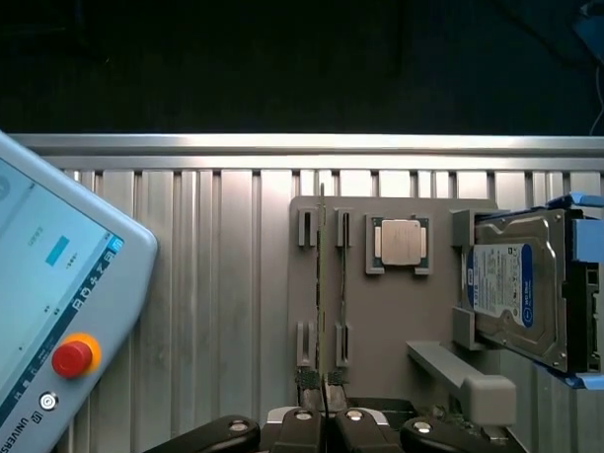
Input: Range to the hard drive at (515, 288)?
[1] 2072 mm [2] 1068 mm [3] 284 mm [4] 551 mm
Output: 3
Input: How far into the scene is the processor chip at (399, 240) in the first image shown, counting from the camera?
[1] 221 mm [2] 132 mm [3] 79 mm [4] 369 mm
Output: 4
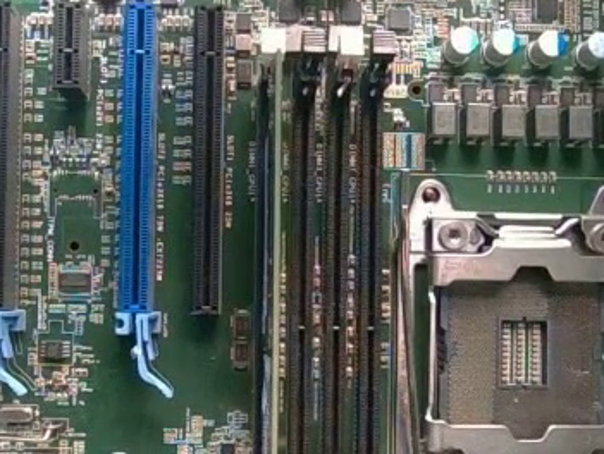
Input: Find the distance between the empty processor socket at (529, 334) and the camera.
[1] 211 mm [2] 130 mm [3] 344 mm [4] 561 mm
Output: 1
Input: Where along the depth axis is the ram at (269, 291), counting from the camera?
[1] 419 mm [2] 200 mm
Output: 2
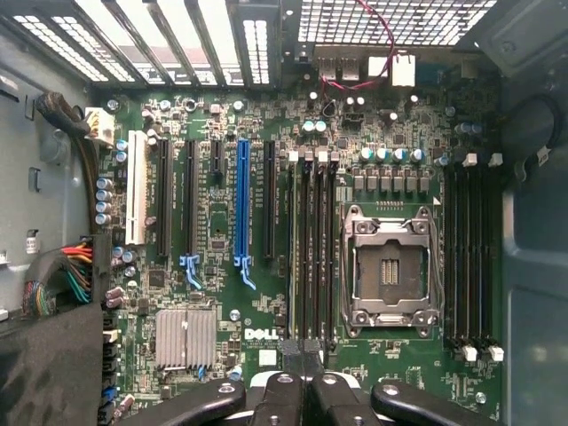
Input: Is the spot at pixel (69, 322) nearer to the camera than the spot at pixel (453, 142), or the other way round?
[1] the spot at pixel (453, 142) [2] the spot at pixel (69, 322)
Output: 2
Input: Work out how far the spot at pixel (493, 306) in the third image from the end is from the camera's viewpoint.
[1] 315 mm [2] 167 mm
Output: 1
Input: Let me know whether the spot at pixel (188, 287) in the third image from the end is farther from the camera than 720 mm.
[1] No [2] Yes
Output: 1
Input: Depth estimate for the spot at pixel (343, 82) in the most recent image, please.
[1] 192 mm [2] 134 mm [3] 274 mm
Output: 3
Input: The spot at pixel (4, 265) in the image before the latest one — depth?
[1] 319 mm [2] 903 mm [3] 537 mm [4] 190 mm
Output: 4
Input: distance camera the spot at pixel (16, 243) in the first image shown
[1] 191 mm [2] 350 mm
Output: 2
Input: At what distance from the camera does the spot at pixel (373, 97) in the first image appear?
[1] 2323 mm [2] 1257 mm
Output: 2
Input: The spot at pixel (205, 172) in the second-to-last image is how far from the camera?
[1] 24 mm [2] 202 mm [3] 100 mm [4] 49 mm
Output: 2
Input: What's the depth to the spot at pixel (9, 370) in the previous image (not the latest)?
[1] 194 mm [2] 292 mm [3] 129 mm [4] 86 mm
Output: 1
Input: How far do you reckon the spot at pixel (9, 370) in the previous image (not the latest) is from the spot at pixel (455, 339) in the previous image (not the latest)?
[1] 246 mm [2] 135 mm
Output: 2
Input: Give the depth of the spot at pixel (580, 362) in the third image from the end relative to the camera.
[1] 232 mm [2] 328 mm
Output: 1
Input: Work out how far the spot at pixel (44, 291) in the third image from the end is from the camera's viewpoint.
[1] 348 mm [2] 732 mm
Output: 1
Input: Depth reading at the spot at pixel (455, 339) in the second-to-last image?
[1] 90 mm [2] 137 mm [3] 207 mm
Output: 3
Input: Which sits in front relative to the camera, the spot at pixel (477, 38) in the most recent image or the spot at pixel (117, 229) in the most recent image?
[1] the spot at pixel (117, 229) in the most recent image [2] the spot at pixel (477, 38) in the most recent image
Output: 2
